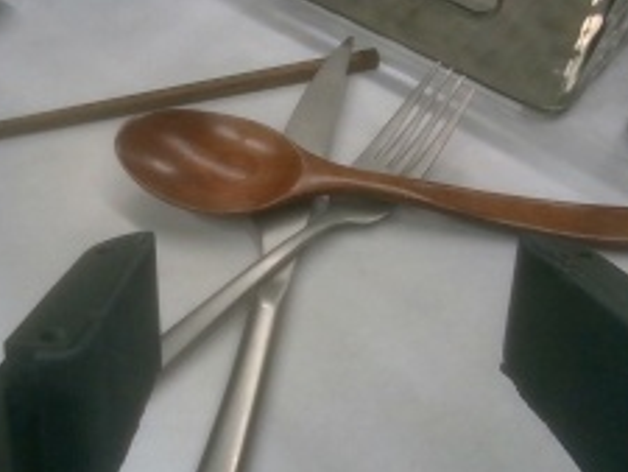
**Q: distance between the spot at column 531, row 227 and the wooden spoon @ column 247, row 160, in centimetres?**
The straight-line distance between the spot at column 531, row 227 and the wooden spoon @ column 247, row 160 is 9.9 cm.

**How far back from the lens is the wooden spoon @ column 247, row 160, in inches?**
Looking through the camera, the wooden spoon @ column 247, row 160 is about 8.2 in away.

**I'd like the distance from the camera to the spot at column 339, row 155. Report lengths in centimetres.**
The spot at column 339, row 155 is at a depth of 23.3 cm.

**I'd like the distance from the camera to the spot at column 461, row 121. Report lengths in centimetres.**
The distance between the lens and the spot at column 461, row 121 is 24.0 cm.

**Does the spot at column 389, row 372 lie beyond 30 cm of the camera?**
no

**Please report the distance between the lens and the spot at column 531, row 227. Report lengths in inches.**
Looking through the camera, the spot at column 531, row 227 is about 8.1 in away.

